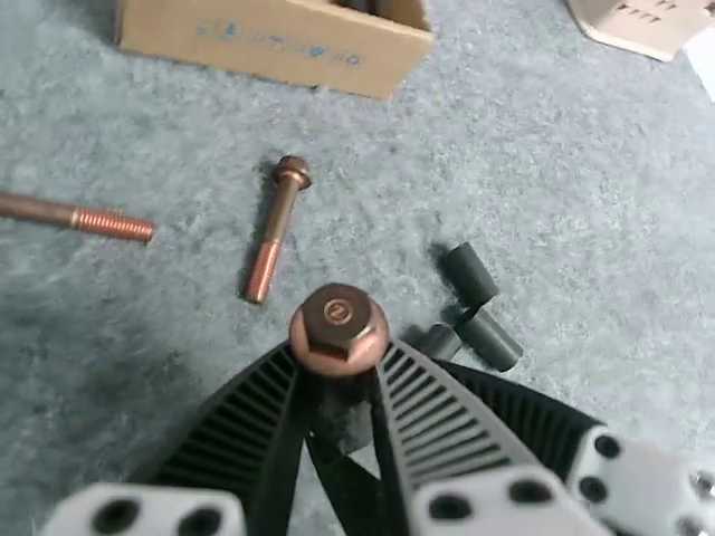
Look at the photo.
The point at [374, 390] is at a depth of 0.106 m.
The copper bolt located at [337, 324] is at a depth of 0.111 m.
The point at [534, 212] is at a depth of 0.311 m.
The point at [291, 256] is at a depth of 0.230 m.
